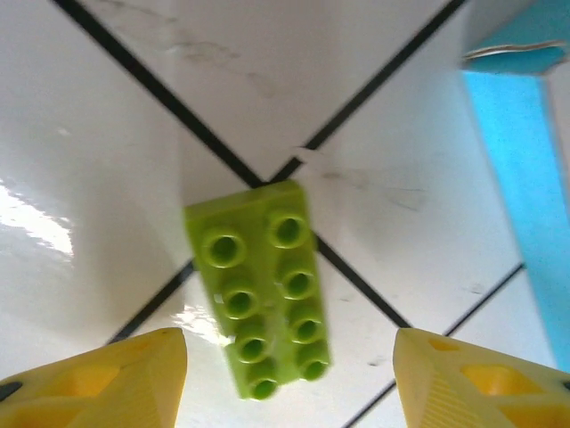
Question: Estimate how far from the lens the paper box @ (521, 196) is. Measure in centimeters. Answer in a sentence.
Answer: The distance from the camera to the paper box @ (521, 196) is 11.1 cm.

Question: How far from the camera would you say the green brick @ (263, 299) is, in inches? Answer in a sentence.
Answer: The green brick @ (263, 299) appears at a camera distance of 3.9 in.

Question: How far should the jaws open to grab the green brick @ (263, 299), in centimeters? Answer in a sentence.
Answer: Measured across, the green brick @ (263, 299) comes to 3.1 cm.

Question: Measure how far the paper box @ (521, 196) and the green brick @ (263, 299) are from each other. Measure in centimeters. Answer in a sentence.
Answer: The 3D distance between the paper box @ (521, 196) and the green brick @ (263, 299) comes to 8.8 cm.

